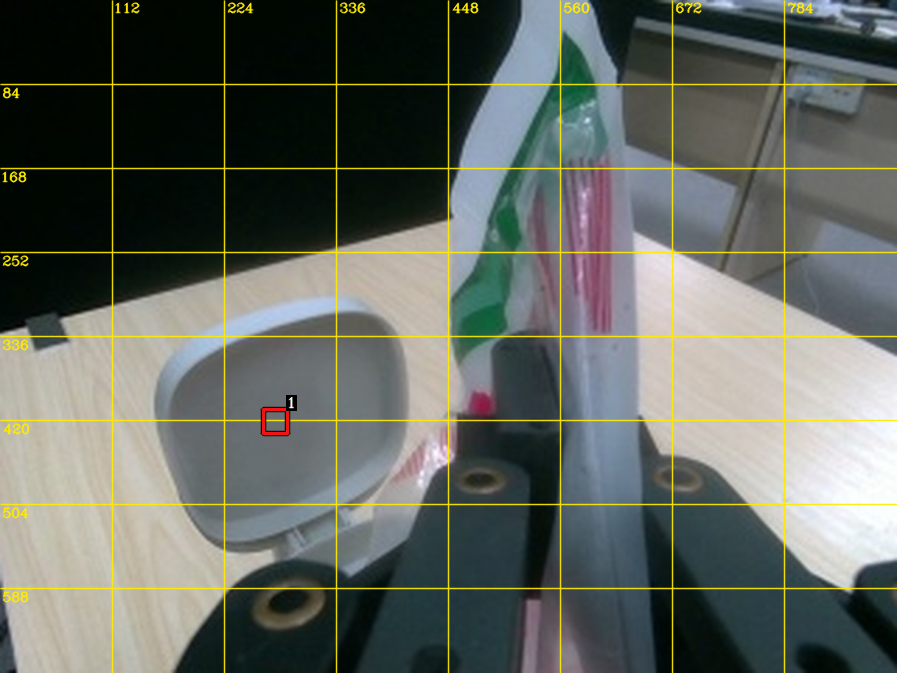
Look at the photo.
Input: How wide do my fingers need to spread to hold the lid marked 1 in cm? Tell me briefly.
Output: Maybe 7.5cm.
